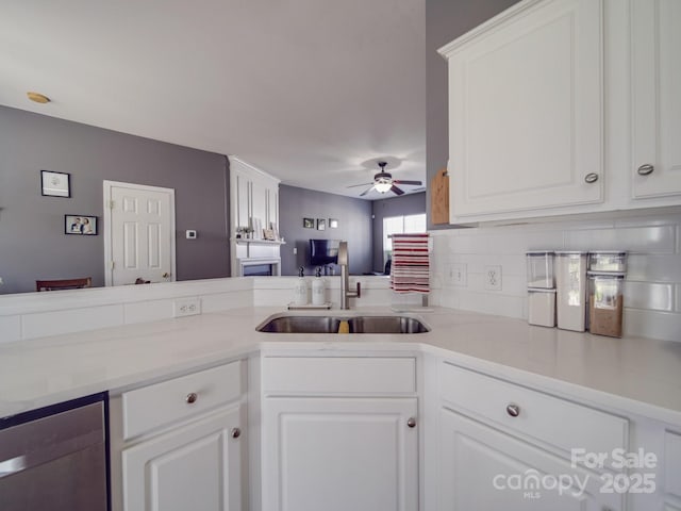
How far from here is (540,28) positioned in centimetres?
95

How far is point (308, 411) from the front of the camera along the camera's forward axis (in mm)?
1009

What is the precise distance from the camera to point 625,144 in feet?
2.62

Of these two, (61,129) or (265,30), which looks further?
(61,129)

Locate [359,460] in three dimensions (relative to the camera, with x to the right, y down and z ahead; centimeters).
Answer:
(7, 72, 99)

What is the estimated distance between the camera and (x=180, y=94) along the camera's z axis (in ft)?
9.01

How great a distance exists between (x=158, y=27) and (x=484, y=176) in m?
2.33

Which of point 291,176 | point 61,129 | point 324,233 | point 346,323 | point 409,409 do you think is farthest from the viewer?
point 324,233

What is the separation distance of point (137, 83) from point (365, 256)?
663 centimetres

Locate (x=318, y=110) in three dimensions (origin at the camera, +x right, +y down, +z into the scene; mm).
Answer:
(-236, -1572, 3064)

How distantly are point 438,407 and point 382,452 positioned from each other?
26 cm

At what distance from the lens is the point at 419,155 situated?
14.8ft

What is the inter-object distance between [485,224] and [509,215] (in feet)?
0.98

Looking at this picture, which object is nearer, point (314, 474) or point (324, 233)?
point (314, 474)

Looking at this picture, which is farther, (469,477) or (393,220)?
(393,220)

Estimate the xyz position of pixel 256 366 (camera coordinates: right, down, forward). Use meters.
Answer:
(-0.30, 0.40, 1.03)

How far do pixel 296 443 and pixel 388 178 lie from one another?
4.13 metres

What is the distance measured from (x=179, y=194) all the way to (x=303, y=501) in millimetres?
4187

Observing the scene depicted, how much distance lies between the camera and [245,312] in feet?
5.01

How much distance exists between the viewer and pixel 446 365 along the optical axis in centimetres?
93

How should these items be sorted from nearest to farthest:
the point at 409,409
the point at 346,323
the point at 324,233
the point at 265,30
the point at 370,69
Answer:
1. the point at 409,409
2. the point at 346,323
3. the point at 265,30
4. the point at 370,69
5. the point at 324,233

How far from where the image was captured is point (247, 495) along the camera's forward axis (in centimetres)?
102

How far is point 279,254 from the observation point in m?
5.96
